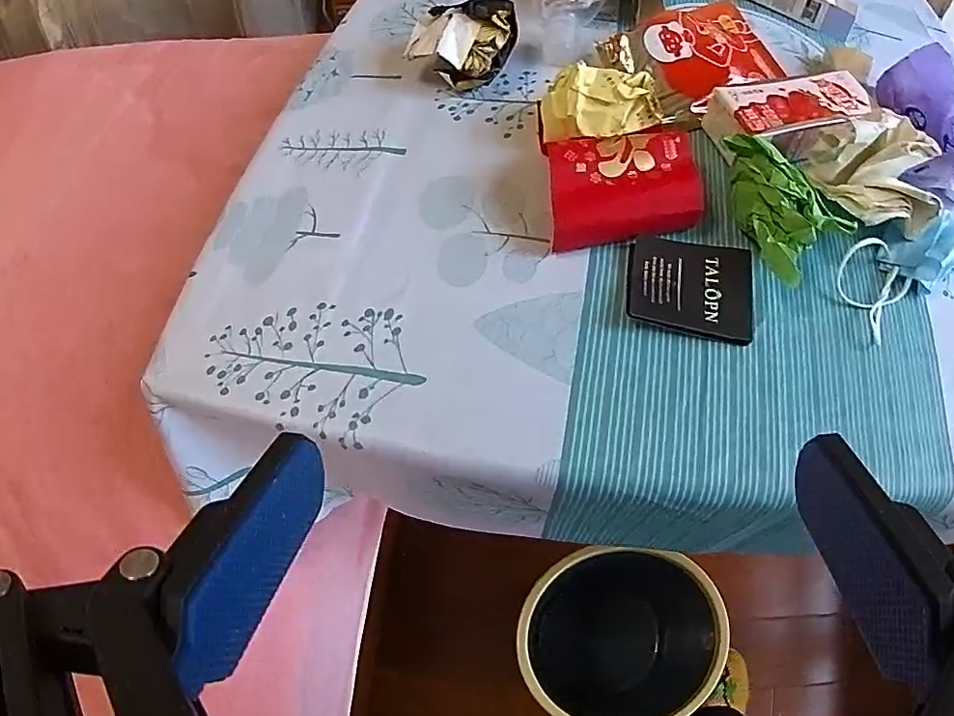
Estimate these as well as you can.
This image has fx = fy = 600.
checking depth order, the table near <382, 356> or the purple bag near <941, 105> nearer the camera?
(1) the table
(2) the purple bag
1
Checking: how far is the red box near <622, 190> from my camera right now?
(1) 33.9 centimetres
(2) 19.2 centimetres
1
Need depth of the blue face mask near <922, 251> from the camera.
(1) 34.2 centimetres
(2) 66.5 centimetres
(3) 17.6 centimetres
1
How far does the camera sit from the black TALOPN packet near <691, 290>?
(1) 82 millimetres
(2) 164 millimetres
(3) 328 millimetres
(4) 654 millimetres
3
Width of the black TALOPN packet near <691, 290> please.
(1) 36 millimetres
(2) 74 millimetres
2
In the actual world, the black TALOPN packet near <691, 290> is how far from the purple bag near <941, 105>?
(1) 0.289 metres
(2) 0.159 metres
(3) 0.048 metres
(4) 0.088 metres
1
